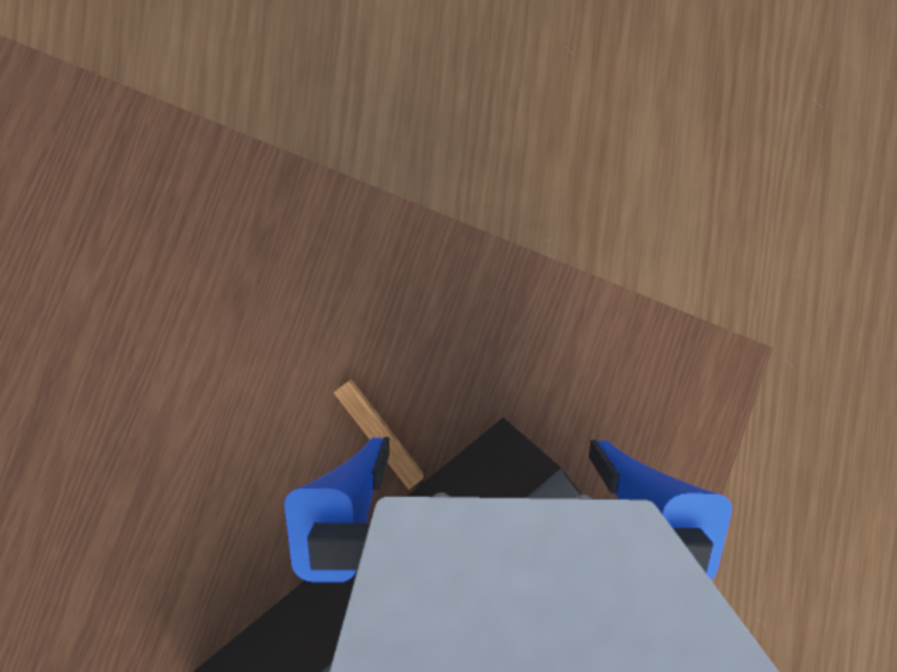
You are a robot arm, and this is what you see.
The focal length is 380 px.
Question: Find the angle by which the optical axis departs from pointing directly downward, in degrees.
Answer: 7 degrees

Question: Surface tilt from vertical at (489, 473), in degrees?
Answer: 0 degrees

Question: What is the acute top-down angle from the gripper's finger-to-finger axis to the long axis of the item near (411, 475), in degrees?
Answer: 53 degrees

